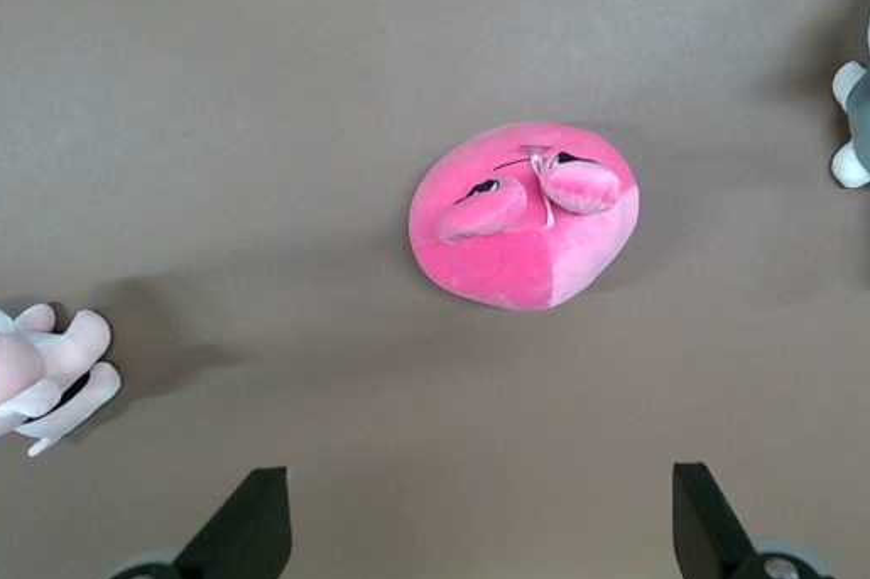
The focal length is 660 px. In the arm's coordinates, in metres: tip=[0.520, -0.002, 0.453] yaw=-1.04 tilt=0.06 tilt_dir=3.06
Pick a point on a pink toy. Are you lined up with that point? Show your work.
Pink toy: at (522, 215)
Going straight down, the gripper lands at: (519, 252)
Offset right in the image ≈ 0.003 m
Offset up in the image ≈ 0.029 m
Image right, in the arm's axes = (cos(yaw), sin(yaw)) = (cos(-1.04), sin(-1.04)) = (0.506, -0.862)
Image up, in the arm's axes = (-sin(yaw), cos(yaw)) = (0.862, 0.506)
Move = offset right × image right + offset up × image up = 0.003 × (0.506, -0.862) + 0.029 × (0.862, 0.506) = (0.027, 0.012) m
New position = tip + move = (0.520, -0.002) + (0.027, 0.012) = (0.547, 0.010) m
Distance to move = √(0.027² + 0.012²) = 0.030 m
Lined up (within 0.02 m)? 0.030 ≥ 0.02, so no
